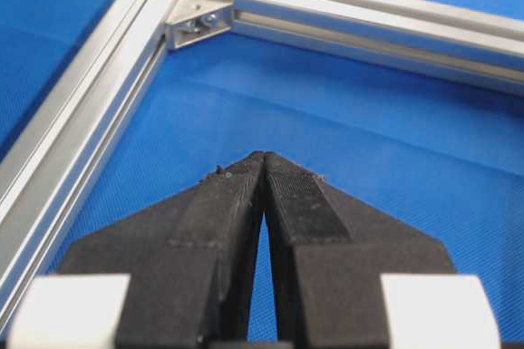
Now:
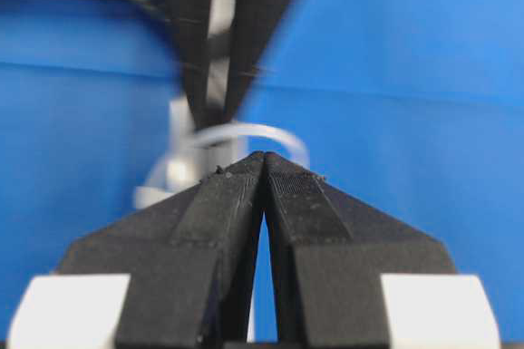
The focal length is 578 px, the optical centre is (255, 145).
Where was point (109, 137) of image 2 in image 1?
out of view
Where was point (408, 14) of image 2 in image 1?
out of view
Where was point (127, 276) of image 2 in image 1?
on the gripper
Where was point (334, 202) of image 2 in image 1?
on the gripper
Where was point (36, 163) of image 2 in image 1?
[474, 271]
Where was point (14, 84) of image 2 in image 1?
[444, 177]
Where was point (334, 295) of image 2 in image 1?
on the gripper
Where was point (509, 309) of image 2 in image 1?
out of view
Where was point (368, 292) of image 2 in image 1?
on the gripper
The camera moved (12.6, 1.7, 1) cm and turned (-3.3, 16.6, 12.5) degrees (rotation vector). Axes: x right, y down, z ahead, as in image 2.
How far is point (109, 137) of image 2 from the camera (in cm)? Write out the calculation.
In image 1: out of view, so can't triangulate
Depth by eye ≈ 27.2 cm
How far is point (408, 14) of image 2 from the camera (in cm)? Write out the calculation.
In image 1: out of view, so can't triangulate
Depth by eye ≈ 36.1 cm
